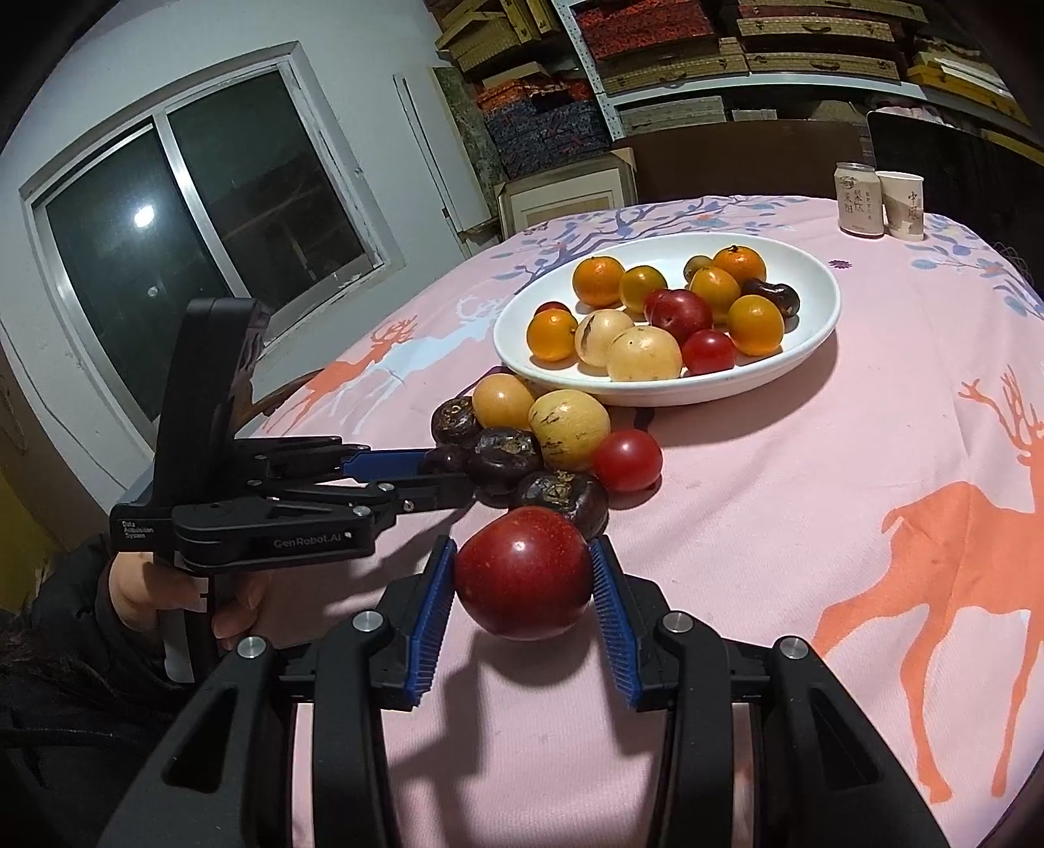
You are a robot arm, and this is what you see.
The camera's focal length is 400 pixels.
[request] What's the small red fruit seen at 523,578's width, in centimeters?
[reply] 3.9 cm
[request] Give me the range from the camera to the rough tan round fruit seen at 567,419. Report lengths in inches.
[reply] 7.3 in
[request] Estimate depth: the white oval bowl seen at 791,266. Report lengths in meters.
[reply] 0.243 m
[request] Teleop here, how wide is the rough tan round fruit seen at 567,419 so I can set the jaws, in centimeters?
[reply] 3.5 cm
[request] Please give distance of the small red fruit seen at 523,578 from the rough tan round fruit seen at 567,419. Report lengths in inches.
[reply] 3.9 in
